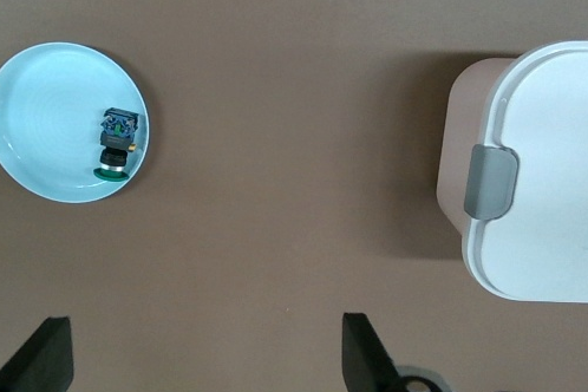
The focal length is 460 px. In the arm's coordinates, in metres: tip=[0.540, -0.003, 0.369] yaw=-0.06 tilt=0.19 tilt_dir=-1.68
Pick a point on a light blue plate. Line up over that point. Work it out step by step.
Light blue plate: at (34, 138)
Going straight down, the gripper lands at: (232, 111)
Offset right in the image ≈ -0.233 m
Offset up in the image ≈ -0.028 m
Image right, in the arm's axes = (cos(yaw), sin(yaw)) = (cos(-0.06), sin(-0.06)) = (0.998, -0.060)
Image up, in the arm's axes = (-sin(yaw), cos(yaw)) = (0.060, 0.998)
Move = offset right · image right + offset up · image up = -0.233 · (0.998, -0.060) + (-0.028) · (0.060, 0.998) = (-0.234, -0.014) m
Target = tip + move = (0.540, -0.003) + (-0.234, -0.014) = (0.306, -0.017) m
Distance to move = √((-0.234)² + (-0.014)²) = 0.234 m
Lined up before moving (within 0.02 m)? 0.234 ≥ 0.02, so no
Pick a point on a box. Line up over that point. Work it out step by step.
Box: at (548, 214)
Going straight down, the gripper lands at: (232, 111)
Offset right in the image ≈ 0.278 m
Offset up in the image ≈ -0.064 m
Image right, in the arm's axes = (cos(yaw), sin(yaw)) = (cos(-0.06), sin(-0.06)) = (0.998, -0.060)
Image up, in the arm's axes = (-sin(yaw), cos(yaw)) = (0.060, 0.998)
Move = offset right · image right + offset up · image up = 0.278 · (0.998, -0.060) + (-0.064) · (0.060, 0.998) = (0.274, -0.081) m
Target = tip + move = (0.540, -0.003) + (0.274, -0.081) = (0.814, -0.084) m
Distance to move = √(0.274² + (-0.081)²) = 0.286 m
Lined up before moving (within 0.02 m)? 0.286 ≥ 0.02, so no
